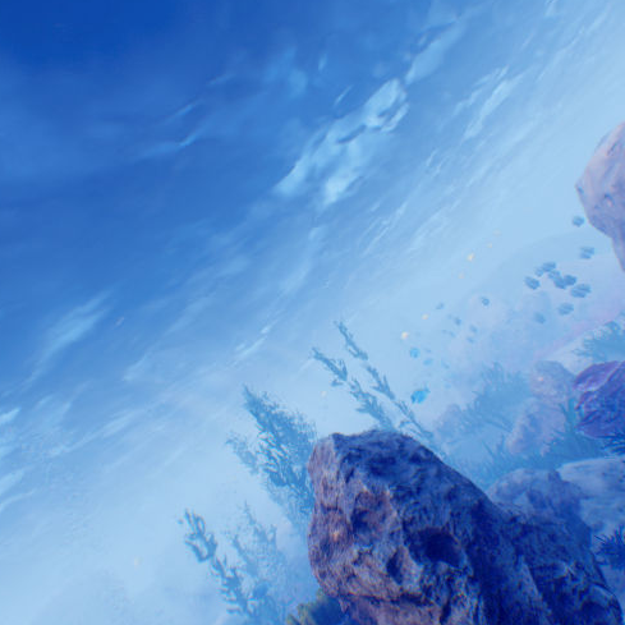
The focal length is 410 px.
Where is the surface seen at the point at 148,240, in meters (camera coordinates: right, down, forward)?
(-5.03, -2.26, 12.76)

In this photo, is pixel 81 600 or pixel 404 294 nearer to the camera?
pixel 81 600

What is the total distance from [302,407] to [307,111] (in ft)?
230

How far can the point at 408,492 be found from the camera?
4903mm

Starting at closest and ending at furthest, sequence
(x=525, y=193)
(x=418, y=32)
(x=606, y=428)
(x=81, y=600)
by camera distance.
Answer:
(x=606, y=428), (x=418, y=32), (x=81, y=600), (x=525, y=193)

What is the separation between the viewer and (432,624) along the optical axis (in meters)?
4.09

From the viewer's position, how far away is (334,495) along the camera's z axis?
5.12m

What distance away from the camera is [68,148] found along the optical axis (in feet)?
28.7

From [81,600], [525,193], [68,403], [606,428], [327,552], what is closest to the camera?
[327,552]

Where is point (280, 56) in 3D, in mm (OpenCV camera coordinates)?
(-816, -6707, 10339)

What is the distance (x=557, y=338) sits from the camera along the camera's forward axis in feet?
70.0

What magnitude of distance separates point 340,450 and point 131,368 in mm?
15945

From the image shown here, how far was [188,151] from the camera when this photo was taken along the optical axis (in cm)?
1092

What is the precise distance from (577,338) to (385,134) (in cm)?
1372

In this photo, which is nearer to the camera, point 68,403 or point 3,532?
point 68,403

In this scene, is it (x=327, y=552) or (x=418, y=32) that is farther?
(x=418, y=32)

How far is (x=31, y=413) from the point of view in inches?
641

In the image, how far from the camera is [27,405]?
15688 millimetres

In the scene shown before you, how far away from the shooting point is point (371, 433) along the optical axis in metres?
5.97

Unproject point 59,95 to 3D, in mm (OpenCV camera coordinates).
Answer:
(-4811, -4173, 7770)

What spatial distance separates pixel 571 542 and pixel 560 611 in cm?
119

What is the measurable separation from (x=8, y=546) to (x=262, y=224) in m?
26.6

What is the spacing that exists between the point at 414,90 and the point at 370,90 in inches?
122
